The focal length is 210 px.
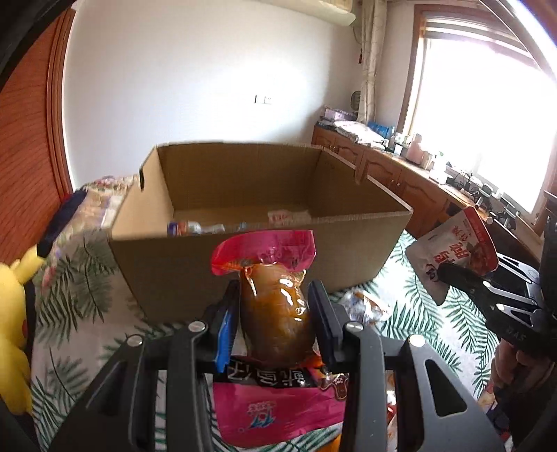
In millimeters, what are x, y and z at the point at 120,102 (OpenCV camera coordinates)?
(-1309, -1071, 1177)

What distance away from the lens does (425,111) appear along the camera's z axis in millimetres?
1323

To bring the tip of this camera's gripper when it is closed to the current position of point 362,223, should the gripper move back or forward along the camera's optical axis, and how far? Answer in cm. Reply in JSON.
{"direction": "forward", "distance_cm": 5.7}

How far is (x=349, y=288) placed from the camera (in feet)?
0.90

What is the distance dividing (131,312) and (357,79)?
2.62 metres

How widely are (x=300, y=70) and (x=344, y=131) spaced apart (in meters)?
0.77

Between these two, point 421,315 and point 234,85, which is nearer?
point 421,315

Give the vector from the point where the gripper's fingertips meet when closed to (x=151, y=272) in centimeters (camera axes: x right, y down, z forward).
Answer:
(-9.5, -0.3, 0.9)

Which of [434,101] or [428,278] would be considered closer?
[428,278]

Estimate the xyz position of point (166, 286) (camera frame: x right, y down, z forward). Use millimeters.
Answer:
(-91, 46, 155)

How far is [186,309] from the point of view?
0.604 feet

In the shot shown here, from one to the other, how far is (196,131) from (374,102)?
1.67 m

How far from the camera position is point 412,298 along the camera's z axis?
0.27m

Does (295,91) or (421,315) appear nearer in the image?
(421,315)

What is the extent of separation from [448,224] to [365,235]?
3.56 inches

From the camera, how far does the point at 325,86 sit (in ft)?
5.88

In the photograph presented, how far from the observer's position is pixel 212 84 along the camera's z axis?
1445mm

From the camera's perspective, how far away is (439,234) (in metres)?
0.16

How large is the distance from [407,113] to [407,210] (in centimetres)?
181.8

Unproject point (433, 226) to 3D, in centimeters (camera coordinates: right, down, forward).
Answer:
(95.6, -2.8, 105.6)

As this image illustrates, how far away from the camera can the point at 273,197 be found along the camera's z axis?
41.1 centimetres

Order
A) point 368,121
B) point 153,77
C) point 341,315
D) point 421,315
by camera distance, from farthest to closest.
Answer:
point 368,121, point 153,77, point 421,315, point 341,315

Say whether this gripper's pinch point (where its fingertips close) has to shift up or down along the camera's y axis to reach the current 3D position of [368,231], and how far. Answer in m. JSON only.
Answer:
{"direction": "up", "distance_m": 0.034}

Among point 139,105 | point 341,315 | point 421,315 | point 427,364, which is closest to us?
point 427,364

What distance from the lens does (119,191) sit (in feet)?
2.74

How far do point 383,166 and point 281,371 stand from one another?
158.3 cm

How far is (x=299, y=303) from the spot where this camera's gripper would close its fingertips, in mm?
36
